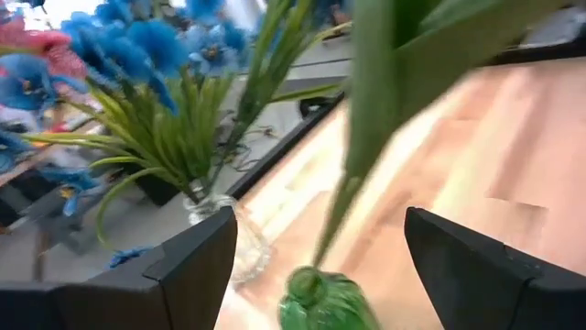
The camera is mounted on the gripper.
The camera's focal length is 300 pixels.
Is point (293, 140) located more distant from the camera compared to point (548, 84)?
yes
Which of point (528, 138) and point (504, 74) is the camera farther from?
point (504, 74)
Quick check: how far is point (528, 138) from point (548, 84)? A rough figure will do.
113 millimetres
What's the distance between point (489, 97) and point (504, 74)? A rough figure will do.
62 millimetres
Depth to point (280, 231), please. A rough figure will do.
375 millimetres
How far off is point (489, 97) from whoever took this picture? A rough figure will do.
405 millimetres
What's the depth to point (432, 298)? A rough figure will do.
89 millimetres
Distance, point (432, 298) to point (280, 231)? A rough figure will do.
295 millimetres
